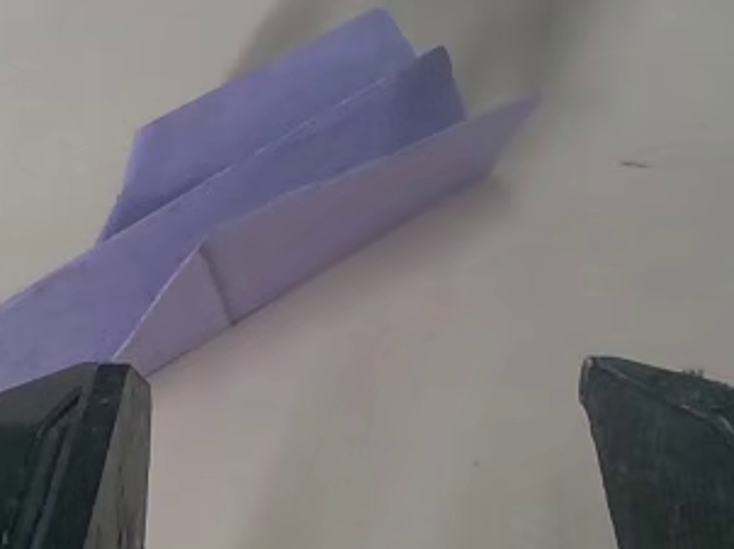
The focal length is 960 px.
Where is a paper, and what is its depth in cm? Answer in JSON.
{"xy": [290, 166], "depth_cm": 20.6}
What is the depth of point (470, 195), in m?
0.23
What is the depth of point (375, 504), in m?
0.18
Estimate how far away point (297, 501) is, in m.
0.18
